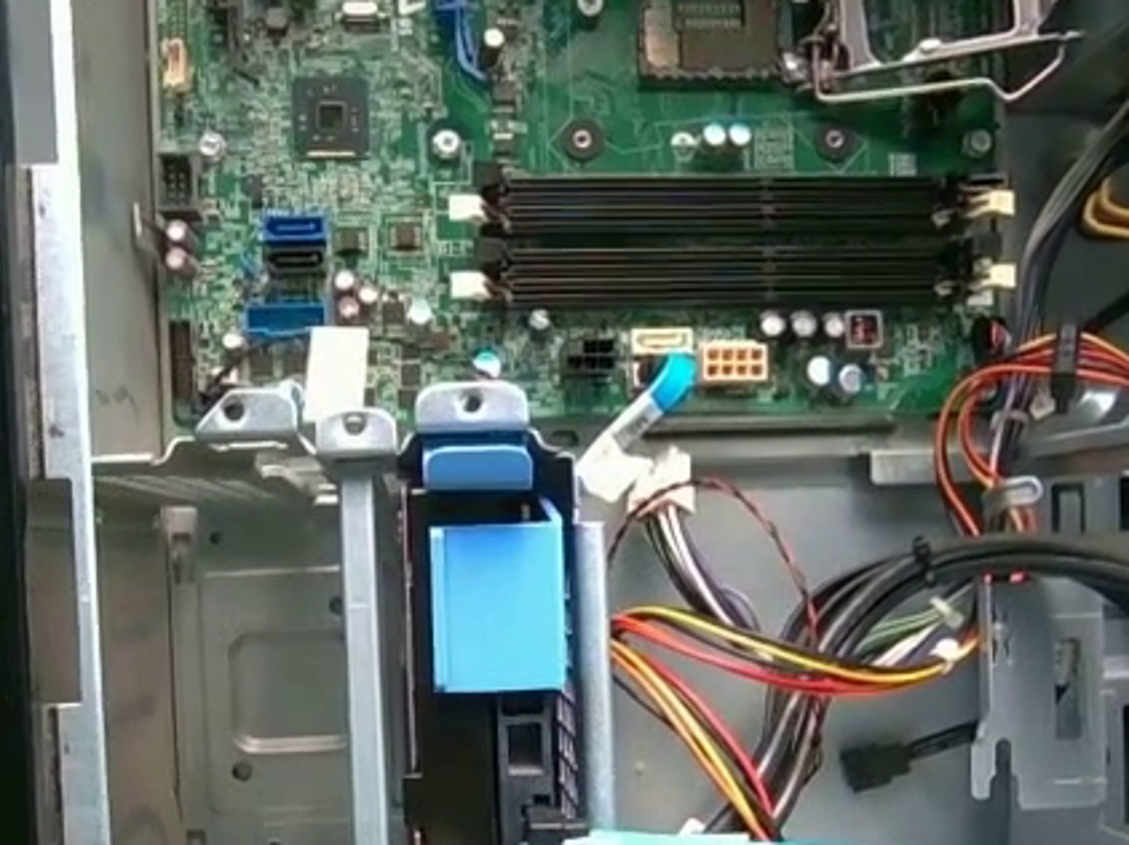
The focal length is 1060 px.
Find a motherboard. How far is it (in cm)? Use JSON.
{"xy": [472, 148], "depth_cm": 30.2}
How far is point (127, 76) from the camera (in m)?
0.27
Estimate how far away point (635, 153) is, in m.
0.30
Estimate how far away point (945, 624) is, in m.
0.29
